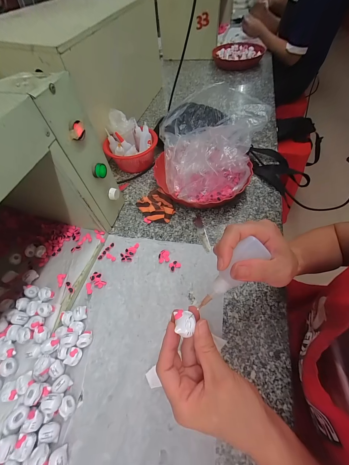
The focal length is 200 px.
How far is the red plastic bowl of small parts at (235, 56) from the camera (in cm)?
96.3
